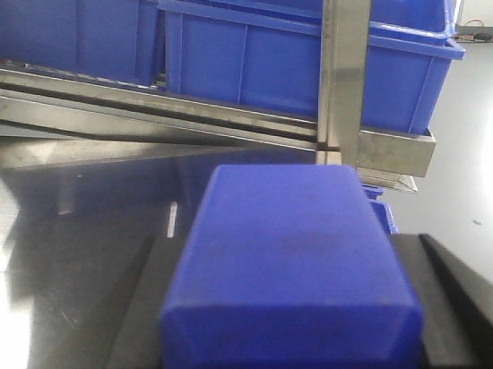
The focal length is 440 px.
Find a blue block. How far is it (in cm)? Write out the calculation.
Location: (289, 285)
Edge pixels: (177, 270), (402, 270)
Span in the image = 402 - 177 = 225 px
Physical span ~ 3.9 cm
Depth = focal length * physical span / span in the image = 440 * 3.9 / 225 = 7.6 cm
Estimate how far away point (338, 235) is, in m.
0.087
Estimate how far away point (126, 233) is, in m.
0.479
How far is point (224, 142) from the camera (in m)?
0.706
